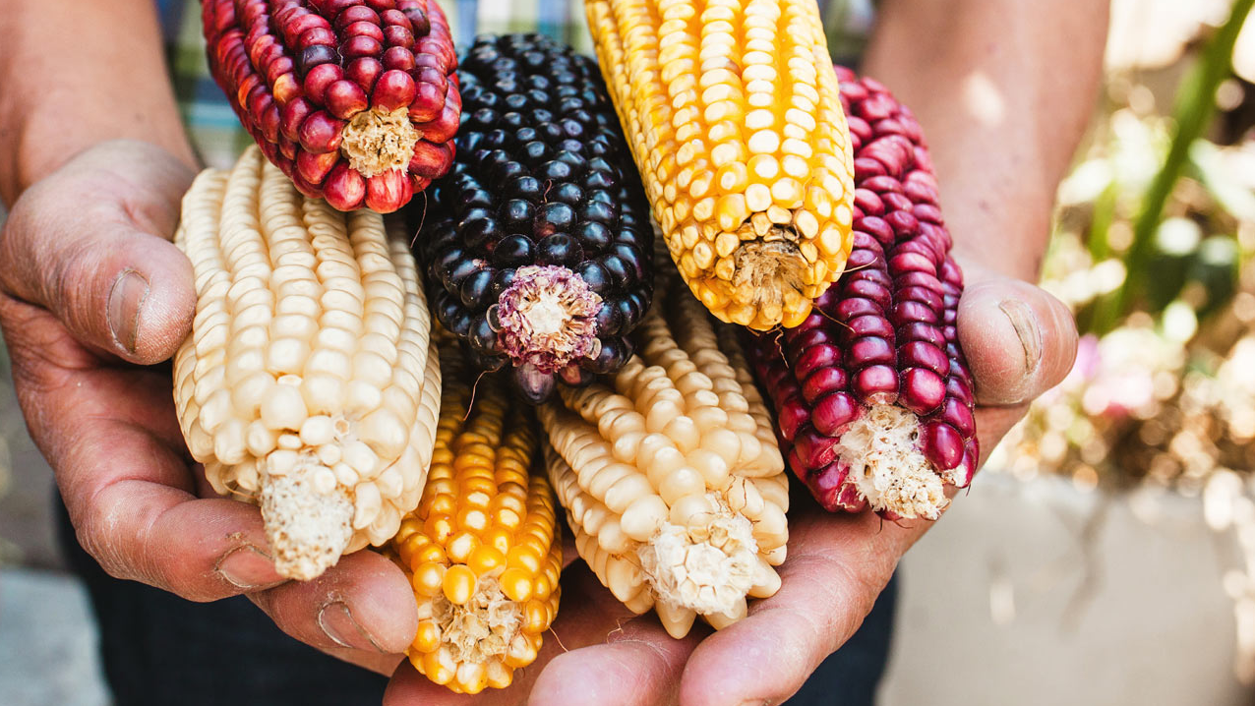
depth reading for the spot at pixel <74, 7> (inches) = 16.0
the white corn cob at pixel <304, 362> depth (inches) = 10.6
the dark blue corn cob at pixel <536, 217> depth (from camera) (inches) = 11.2
